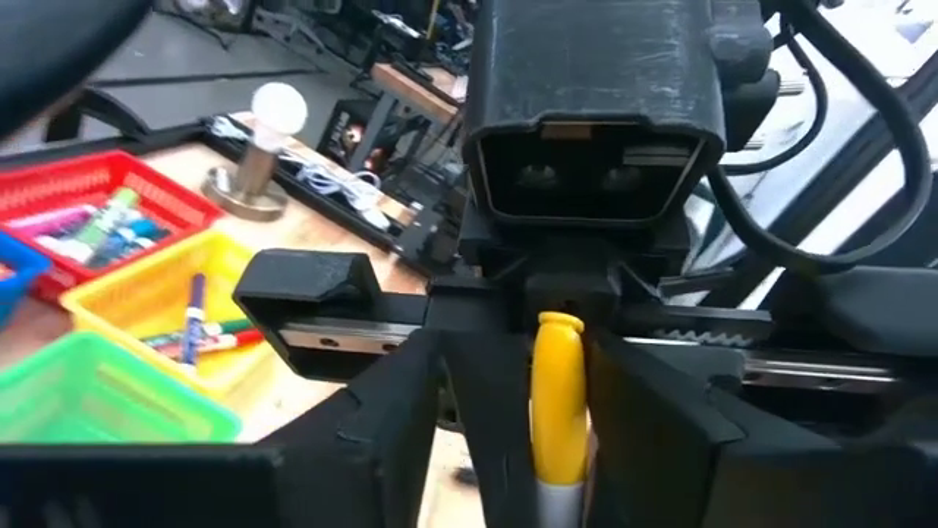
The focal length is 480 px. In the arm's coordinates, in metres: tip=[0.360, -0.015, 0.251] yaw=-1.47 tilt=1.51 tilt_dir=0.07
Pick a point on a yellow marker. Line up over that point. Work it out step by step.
Yellow marker: pixel (559, 404)
Spot straight below the gripper: (515, 351)
Gap right in the picture ≈ 0.009 m
Gap up in the picture ≈ -0.014 m
Picture right, in the arm's axes = (cos(yaw), sin(yaw)) = (cos(-1.47), sin(-1.47)) = (0.101, -0.995)
Picture up, in the arm's axes = (-sin(yaw), cos(yaw)) = (0.995, 0.101)
Move = gap right * picture right + gap up * picture up = 0.009 * (0.101, -0.995) + (-0.014) * (0.995, 0.101) = (-0.013, -0.010) m
Target = tip + move = (0.360, -0.015) + (-0.013, -0.010) = (0.347, -0.025) m
Length of the move = sqrt((-0.013)^2 + (-0.010)^2) = 0.016 m
Lined up before moving (within 0.02 m)? 0.016 < 0.02, so yes
